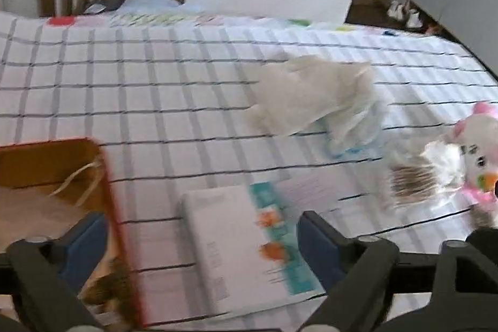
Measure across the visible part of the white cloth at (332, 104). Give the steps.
True size ≈ 15.6 cm
Edge pixels: (253, 87), (385, 116)
Size in the image = sqrt((385 - 253)^2 + (116 - 87)^2) = 135 px
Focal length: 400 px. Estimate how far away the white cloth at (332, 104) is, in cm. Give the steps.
Depth = focal length * true size / size in the image = 400 * 15.6 / 135 = 46.2 cm
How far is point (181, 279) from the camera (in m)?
0.301
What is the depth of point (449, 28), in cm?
224.2
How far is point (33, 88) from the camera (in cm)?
44.3
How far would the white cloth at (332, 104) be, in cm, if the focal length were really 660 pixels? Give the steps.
Depth = focal length * true size / size in the image = 660 * 15.6 / 135 = 76.3 cm
